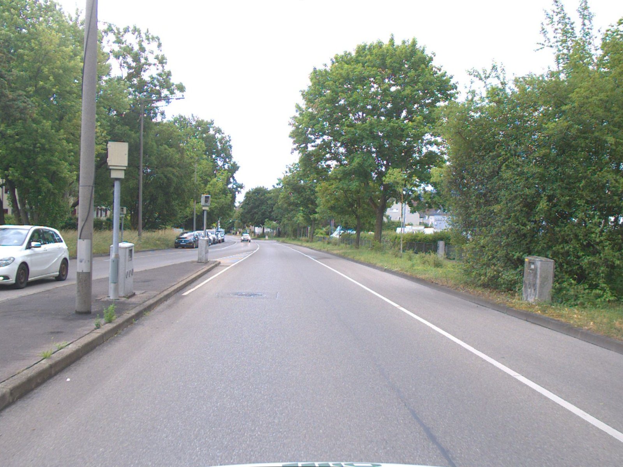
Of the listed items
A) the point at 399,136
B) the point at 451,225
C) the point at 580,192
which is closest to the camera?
the point at 580,192

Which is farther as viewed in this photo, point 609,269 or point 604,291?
point 609,269

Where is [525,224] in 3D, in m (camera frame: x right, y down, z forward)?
(5.19, -0.21, 15.37)

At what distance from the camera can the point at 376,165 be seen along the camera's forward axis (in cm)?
3780

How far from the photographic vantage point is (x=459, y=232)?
1846 cm

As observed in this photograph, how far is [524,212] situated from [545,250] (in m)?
1.89

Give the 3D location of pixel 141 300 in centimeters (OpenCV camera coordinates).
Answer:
(-331, 124, 1216)

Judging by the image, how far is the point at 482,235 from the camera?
18.7m

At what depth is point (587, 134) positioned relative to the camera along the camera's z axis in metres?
13.0

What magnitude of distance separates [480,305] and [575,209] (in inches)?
110

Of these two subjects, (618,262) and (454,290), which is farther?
(454,290)

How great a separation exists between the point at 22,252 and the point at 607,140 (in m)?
13.8

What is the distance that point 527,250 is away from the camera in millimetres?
14945

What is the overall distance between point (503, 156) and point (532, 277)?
2.80 meters

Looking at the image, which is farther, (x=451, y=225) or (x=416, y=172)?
(x=416, y=172)

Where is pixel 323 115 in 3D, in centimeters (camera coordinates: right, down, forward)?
(79, -716, 4013)

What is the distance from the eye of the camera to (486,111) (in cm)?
1479

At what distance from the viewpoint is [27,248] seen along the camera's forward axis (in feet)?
52.6

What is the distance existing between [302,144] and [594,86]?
32191 millimetres

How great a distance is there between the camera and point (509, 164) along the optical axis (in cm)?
1489

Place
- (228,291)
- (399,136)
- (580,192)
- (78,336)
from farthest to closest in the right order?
(399,136) → (228,291) → (580,192) → (78,336)

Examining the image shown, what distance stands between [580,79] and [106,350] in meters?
12.1

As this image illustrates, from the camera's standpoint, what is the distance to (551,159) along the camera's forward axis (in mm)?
13311
